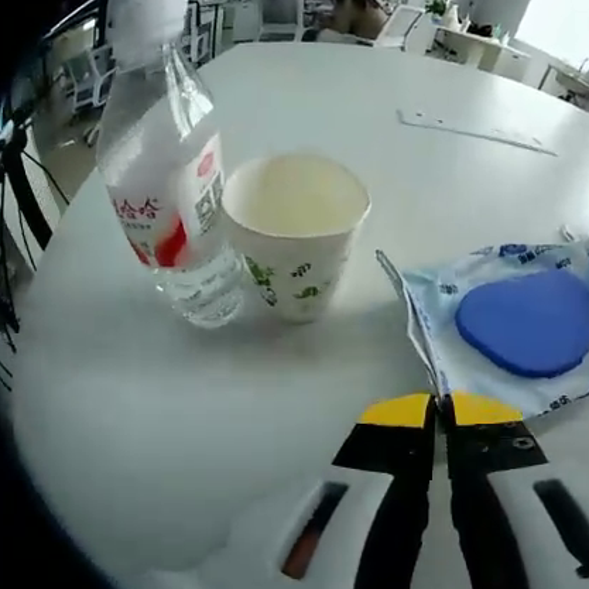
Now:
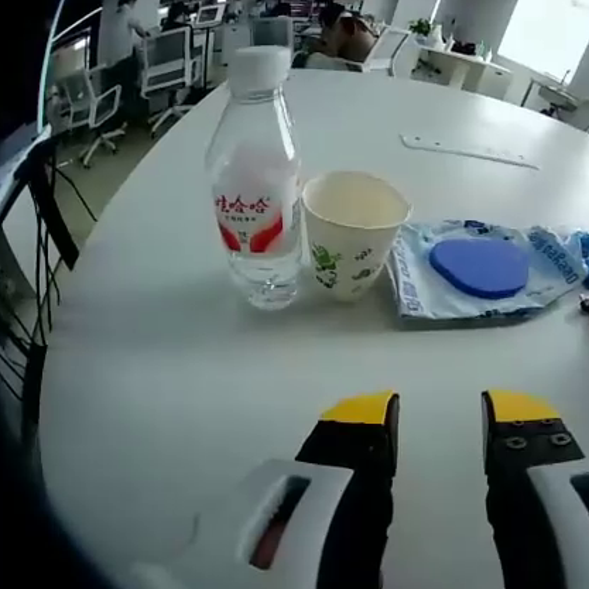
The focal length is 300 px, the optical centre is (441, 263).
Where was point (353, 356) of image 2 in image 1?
[297, 398]
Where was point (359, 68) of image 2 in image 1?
[370, 45]
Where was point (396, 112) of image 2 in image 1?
[397, 85]
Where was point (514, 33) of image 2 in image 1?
[532, 17]
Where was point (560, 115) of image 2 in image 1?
[577, 102]
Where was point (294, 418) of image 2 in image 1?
[226, 468]
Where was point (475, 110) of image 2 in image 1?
[488, 89]
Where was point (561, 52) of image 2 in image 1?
[580, 38]
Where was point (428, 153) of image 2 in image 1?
[428, 130]
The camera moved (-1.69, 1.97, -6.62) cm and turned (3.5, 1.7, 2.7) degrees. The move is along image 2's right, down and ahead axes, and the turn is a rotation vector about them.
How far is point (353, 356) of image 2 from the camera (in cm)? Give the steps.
Match in image 1: (297, 398)
Lens distortion: too large to triangulate
Depth ~ 19.6 cm
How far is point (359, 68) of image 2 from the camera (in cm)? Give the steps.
Match in image 1: (370, 45)
Lens distortion: too large to triangulate
Depth ~ 188.1 cm
